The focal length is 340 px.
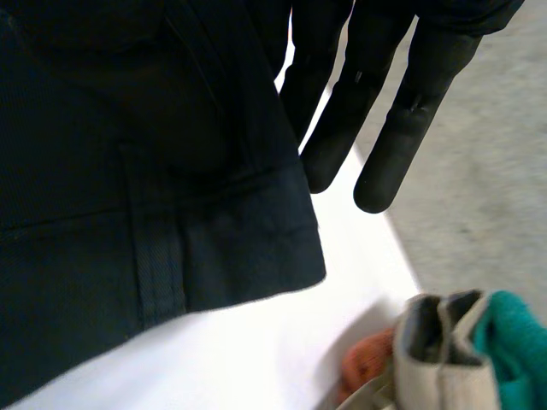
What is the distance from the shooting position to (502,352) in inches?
8.86

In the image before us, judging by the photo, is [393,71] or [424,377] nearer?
[424,377]

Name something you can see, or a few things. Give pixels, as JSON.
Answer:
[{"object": "garment", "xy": [128, 171]}]

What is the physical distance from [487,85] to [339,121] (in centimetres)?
49.1

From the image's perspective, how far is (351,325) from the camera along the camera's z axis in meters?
0.344

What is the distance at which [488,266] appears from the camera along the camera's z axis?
54.0cm

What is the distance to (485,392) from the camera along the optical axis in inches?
7.14

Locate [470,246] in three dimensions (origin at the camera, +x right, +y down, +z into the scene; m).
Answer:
(0.327, 0.072, 0.548)

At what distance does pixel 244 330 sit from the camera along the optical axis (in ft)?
0.752

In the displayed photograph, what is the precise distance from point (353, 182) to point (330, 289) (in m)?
0.236

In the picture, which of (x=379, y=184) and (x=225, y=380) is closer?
(x=379, y=184)

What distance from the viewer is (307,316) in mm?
290

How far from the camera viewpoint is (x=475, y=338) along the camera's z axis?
24.0cm

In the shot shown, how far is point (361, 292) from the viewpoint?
0.393 meters

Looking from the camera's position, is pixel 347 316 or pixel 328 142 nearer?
pixel 328 142

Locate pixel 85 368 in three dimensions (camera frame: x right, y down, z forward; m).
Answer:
(-0.083, 0.075, 0.149)

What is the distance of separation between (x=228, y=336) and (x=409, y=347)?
13.5 centimetres

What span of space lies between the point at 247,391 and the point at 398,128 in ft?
0.598
